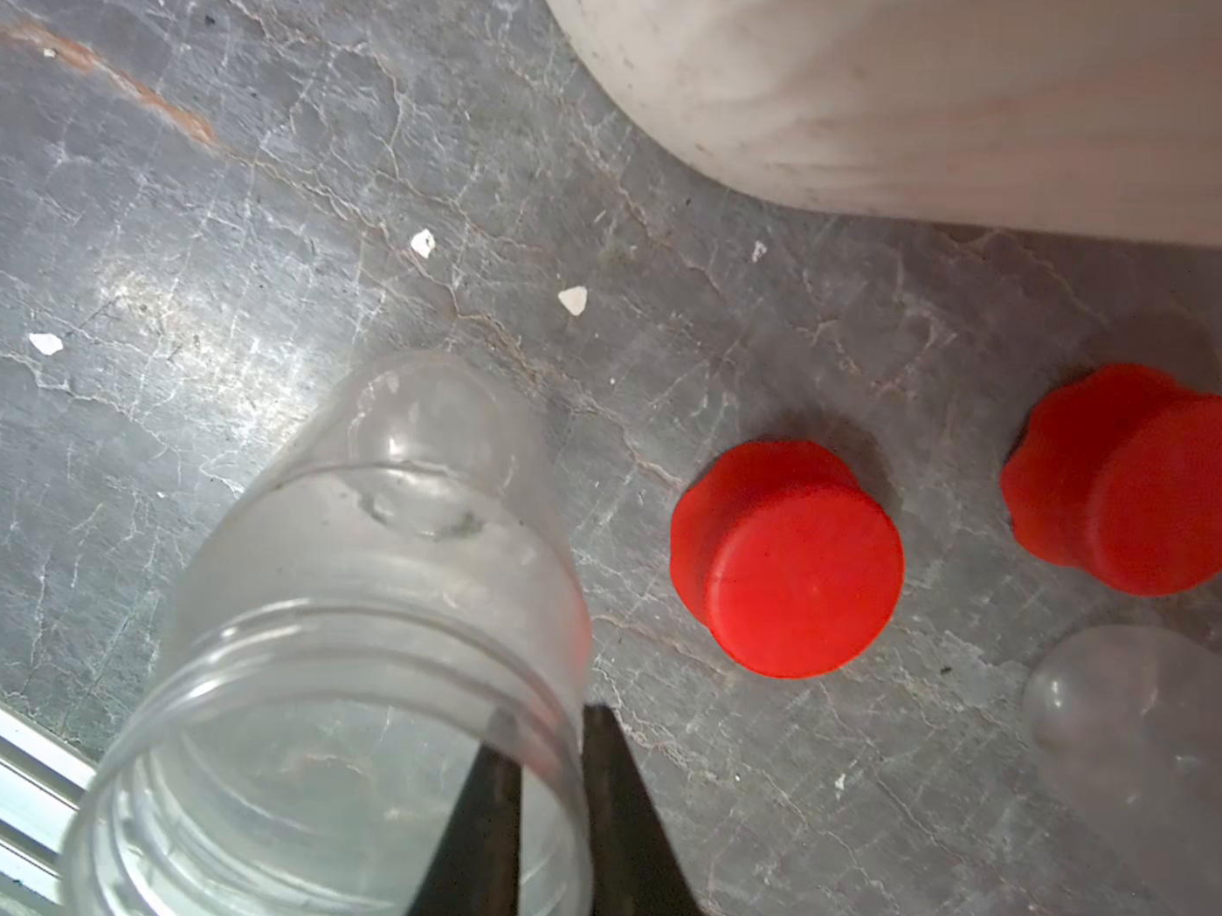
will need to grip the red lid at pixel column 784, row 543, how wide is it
around 6.1 cm
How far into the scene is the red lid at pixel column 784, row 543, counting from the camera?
around 17.9 cm
